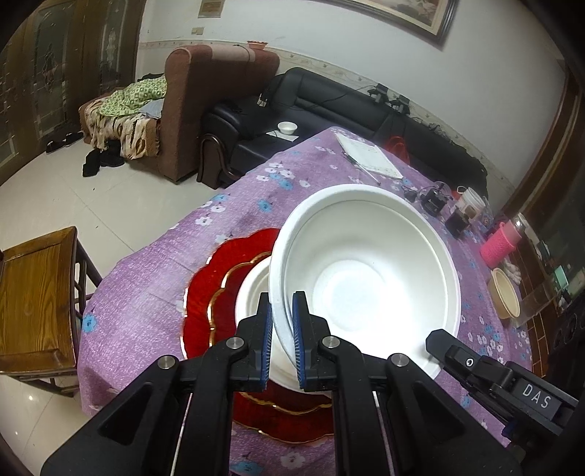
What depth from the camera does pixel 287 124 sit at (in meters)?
1.410

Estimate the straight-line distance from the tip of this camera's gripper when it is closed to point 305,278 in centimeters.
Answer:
3.2

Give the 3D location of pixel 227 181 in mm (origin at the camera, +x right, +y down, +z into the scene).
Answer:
(-348, -375, 1392)

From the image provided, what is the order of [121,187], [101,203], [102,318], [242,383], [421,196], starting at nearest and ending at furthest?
1. [242,383]
2. [102,318]
3. [421,196]
4. [101,203]
5. [121,187]

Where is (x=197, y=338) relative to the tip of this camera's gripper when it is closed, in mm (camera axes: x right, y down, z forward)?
(-63, 39, 20)

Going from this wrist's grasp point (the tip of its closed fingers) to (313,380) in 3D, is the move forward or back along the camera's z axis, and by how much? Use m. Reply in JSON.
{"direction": "back", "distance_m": 0.066}

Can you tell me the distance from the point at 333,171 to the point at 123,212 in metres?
1.290

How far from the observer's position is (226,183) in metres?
1.447

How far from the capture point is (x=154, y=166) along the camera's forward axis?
1353 millimetres

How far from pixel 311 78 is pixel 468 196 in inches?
54.66

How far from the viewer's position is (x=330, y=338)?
0.080 meters

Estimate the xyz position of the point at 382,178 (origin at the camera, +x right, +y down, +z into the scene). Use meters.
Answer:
(0.263, -0.160, 0.532)

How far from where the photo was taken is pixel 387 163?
23.92 inches

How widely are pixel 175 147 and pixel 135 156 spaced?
0.420 m

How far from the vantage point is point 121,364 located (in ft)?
0.443

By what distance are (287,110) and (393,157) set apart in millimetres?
1028

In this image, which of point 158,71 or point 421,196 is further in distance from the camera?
point 158,71

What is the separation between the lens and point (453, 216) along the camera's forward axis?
18.40 inches

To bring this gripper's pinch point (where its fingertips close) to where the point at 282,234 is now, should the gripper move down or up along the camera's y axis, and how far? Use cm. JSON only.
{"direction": "up", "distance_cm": 3.8}

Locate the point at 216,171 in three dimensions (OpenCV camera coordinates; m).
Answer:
(-0.418, -0.446, 1.380)

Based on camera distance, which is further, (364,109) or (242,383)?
(364,109)

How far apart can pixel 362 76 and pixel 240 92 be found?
0.932 metres

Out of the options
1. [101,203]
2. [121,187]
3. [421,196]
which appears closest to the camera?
[421,196]

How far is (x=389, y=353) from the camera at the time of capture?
0.143 meters

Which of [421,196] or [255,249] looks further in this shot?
[421,196]

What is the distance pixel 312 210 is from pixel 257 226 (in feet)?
0.521

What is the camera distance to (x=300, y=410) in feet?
0.461
